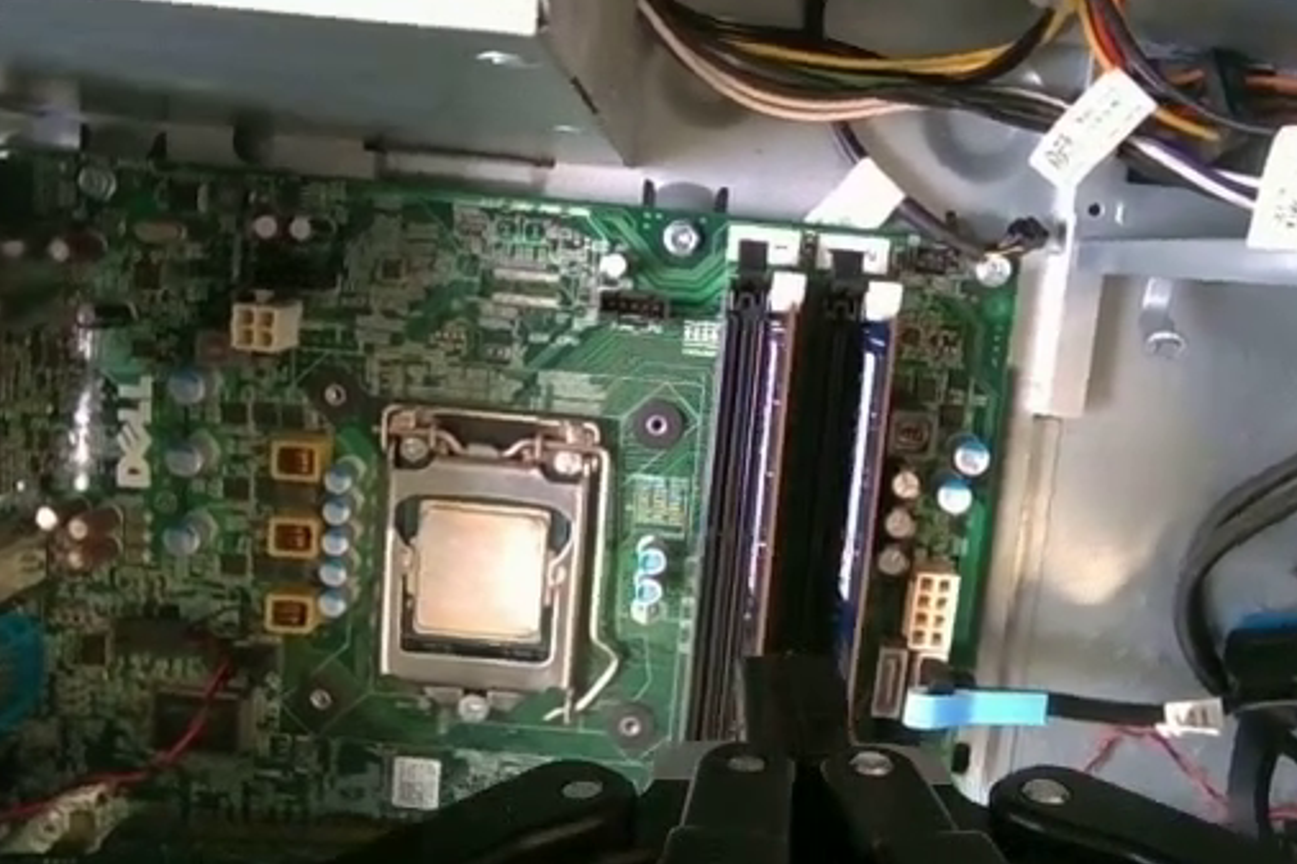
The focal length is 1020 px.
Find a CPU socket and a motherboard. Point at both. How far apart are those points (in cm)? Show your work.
CPU socket: at (495, 524), depth ~ 23.4 cm
Motherboard: at (365, 498), depth ~ 23.5 cm
Difference in the image plane ~ 3.1 cm
Depth difference = 23.5 - 23.4 = 0.1 cm
Total distance = sqrt(difference in the image plane**2 + depth difference**2) = sqrt(3.1**2 + 0.1**2) = 3.1 cm
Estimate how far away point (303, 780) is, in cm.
24.7
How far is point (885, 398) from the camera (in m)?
0.215
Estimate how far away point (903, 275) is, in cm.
23.4
